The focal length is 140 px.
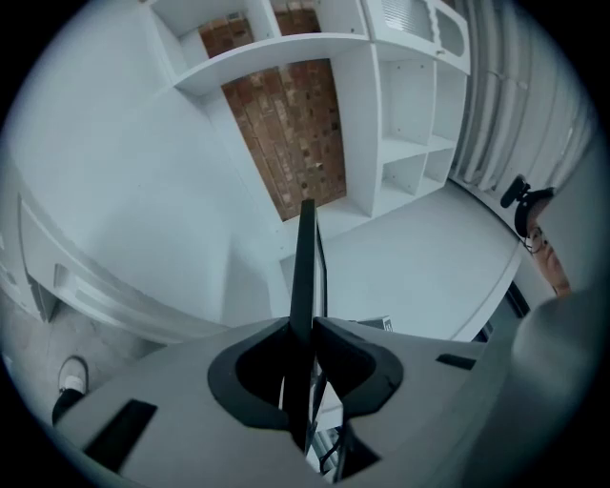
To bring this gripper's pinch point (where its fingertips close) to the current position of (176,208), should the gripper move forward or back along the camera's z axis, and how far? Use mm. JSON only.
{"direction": "forward", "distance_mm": 52}

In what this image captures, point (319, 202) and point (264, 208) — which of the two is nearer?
point (264, 208)

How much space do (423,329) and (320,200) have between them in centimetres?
99.2

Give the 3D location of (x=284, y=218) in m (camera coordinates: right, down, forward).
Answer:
(-0.134, -0.167, 0.929)

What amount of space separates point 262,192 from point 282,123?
0.329 m

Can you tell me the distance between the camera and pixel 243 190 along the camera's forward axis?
554 mm

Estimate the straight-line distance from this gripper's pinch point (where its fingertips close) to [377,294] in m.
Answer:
0.834

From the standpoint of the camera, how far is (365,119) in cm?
39.3

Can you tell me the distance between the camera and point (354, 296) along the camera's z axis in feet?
2.649

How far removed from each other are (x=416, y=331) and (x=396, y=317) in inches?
5.33

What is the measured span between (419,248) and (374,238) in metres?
0.342

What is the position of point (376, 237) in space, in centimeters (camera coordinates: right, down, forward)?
(52.3, -4.8, 100.1)

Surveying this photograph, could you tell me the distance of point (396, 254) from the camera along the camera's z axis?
2.915 ft

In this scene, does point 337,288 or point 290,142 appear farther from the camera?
point 337,288

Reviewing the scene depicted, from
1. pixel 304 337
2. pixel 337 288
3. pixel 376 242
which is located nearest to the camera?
pixel 304 337

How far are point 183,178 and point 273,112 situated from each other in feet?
1.775

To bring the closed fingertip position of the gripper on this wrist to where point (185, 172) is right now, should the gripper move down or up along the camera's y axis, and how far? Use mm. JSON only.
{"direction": "up", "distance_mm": 181}

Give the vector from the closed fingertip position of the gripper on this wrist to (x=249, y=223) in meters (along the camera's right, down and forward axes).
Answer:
(-0.203, -0.126, 0.375)

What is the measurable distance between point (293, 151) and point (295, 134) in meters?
0.079

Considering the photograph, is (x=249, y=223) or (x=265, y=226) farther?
(x=265, y=226)

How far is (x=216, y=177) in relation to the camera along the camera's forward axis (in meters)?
0.328

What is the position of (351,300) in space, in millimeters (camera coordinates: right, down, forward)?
(273, 334, 799)

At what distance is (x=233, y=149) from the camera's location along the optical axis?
472mm

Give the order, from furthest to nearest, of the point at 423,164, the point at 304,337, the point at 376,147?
the point at 423,164
the point at 376,147
the point at 304,337

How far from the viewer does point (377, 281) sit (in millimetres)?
823

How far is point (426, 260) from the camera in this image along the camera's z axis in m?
0.807

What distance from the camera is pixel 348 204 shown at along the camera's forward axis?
0.793 m
